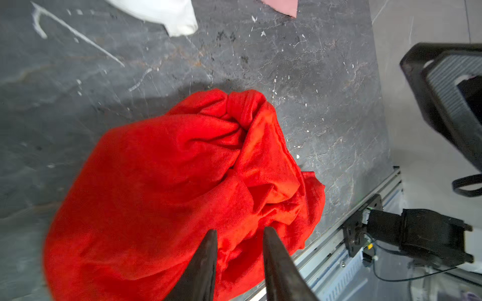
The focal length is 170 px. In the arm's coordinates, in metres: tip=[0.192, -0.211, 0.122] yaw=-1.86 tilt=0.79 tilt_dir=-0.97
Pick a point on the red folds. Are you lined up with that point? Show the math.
Red folds: at (182, 169)
Where the gripper would land if it went straight down: (239, 241)
Offset right in the image ~ -0.015 m
Offset up in the image ~ 0.036 m
Image right, in the arm's axes = (cos(yaw), sin(yaw)) = (cos(-1.86), sin(-1.86)) = (-0.285, -0.958)
Image up, in the arm's axes = (-sin(yaw), cos(yaw)) = (0.958, -0.285)
Move = offset right * image right + offset up * image up = -0.015 * (-0.285, -0.958) + 0.036 * (0.958, -0.285) = (0.039, 0.004) m
New position = tip + move = (0.192, -0.211) + (0.039, 0.004) = (0.231, -0.207) m
Length of the move = sqrt(0.039**2 + 0.004**2) = 0.039 m
Lined up (within 0.02 m)? 0.039 >= 0.02, so no
